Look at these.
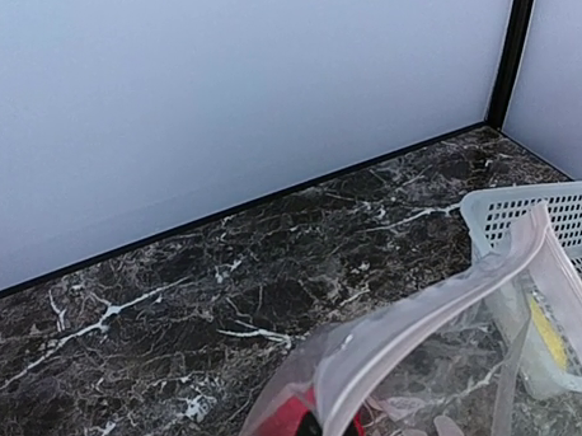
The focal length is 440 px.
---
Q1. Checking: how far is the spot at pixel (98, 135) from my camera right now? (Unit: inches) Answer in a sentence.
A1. I'd estimate 18.8 inches.

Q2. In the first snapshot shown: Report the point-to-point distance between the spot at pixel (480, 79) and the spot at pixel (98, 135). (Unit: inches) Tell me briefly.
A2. About 27.3 inches.

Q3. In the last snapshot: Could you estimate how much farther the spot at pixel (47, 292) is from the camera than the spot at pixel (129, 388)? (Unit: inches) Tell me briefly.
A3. 3.4 inches behind.

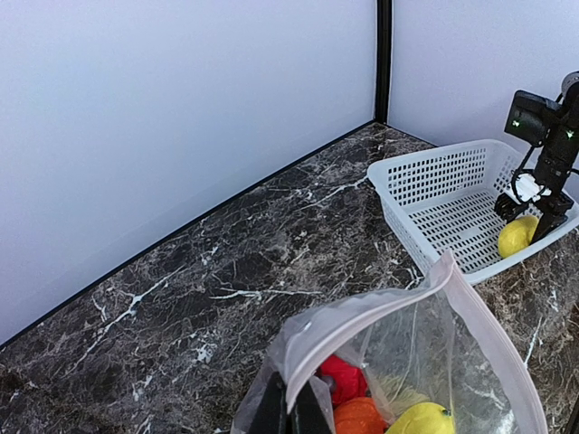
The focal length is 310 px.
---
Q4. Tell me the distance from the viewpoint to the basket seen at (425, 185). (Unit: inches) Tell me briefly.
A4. 21.1 inches from the camera.

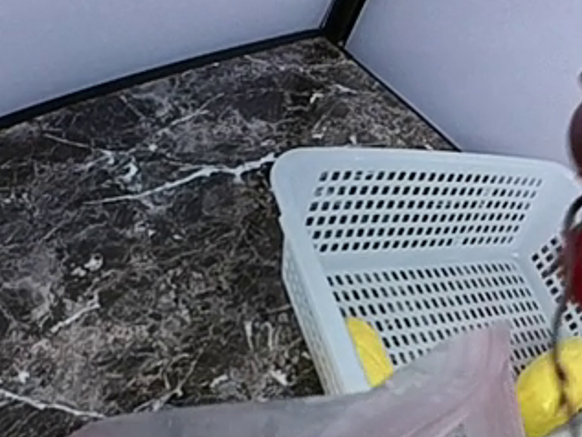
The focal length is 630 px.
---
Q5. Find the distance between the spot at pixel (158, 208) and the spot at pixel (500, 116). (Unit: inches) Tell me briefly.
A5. Around 18.1 inches, point to point.

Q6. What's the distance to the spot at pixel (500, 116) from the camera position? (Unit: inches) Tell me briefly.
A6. Roughly 29.9 inches.

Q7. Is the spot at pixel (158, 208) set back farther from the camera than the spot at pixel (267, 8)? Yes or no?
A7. no

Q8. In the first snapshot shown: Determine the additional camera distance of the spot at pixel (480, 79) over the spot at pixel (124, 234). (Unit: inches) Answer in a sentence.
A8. Depth difference is 7.9 inches.

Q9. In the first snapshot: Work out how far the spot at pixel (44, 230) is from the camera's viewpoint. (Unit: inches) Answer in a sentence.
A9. The camera is 19.8 inches from the spot at pixel (44, 230).

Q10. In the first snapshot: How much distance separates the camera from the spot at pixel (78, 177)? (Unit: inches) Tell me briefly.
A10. About 19.3 inches from the camera.

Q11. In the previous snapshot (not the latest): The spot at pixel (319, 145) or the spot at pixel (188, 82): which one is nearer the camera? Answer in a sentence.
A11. The spot at pixel (188, 82) sits closer.

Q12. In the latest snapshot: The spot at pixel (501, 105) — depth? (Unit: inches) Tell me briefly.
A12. Close to 29.6 inches.

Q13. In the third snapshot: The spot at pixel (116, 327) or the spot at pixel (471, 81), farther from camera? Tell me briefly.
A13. Probably the spot at pixel (471, 81).

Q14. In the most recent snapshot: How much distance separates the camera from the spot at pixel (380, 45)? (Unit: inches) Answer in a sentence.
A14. Its depth is about 33.3 inches.

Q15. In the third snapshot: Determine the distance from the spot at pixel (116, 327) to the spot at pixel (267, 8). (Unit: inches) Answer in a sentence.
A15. They're about 18.2 inches apart.

